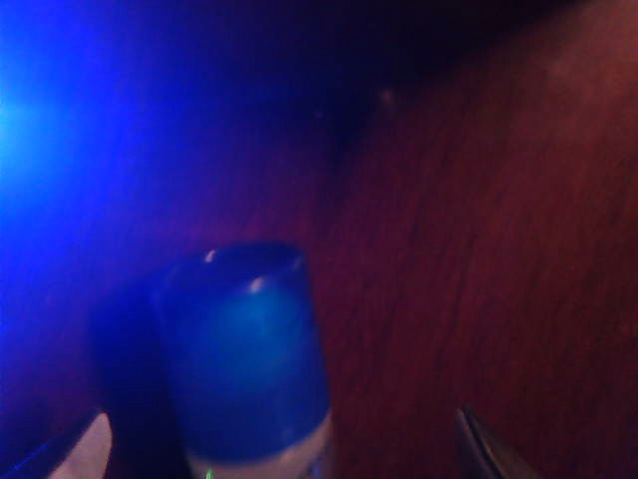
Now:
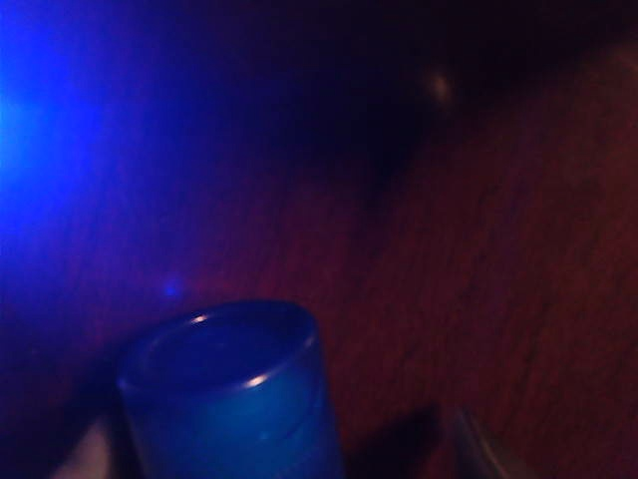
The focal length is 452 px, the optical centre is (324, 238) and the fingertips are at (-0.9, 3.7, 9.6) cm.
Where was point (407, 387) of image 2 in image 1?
[367, 313]
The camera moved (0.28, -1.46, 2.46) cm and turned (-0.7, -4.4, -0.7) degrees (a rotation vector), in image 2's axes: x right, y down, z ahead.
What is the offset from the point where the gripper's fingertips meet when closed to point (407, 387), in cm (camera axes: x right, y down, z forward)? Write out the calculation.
Same point in image 1: (367, 313)
Lens distortion: small
With the camera's turn undone = (367, 313) rotated by (0.7, 4.4, 0.7) degrees = (401, 309)
Disparity in y = 309 - 387 = -78 px
Pixels from centre = 309 - 238 = 71 px
Depth = (focal length * move down - pixels from centre * move ahead) / disparity = (452 * (-1.46) - 71 * 2.46) / (-78) = (-659.92 - 174.66) / (-78) = -834.58 / (-78) = 10.7 cm
Right of the camera = (x - centre x) * depth / focal length = (407 - 324) * 10.7 / 452 = 2.0 cm
Down from the camera = (y - centre y) * depth / focal length = (387 - 238) * 10.7 / 452 = 3.5 cm
From the fingertips = (right, down, depth) - fingertips = (2.0, 3.5, 10.7) - (-0.9, 3.7, 9.6) = (2.9, -0.2, 1.1) cm
Is that point where the fingertips would close? maybe
